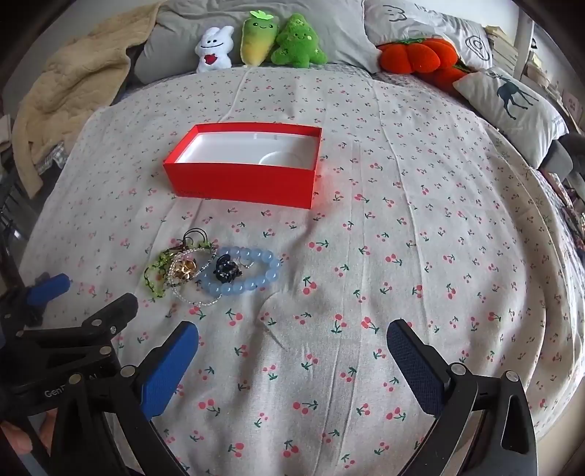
From the viewpoint of this photo, pixel column 162, row 137 is 317 millimeters away.
Taking depth into account, pixel column 358, row 423 and pixel column 241, row 400 are 93 millimeters apart.
As the crow flies, pixel column 353, row 390 to pixel column 408, row 145 is 382 millimeters.
Depth-wise, of pixel column 400, row 109 and pixel column 353, row 390, the nearer is pixel column 353, row 390.
The distance from the camera to pixel column 358, row 423 comes out to 136 millimeters.
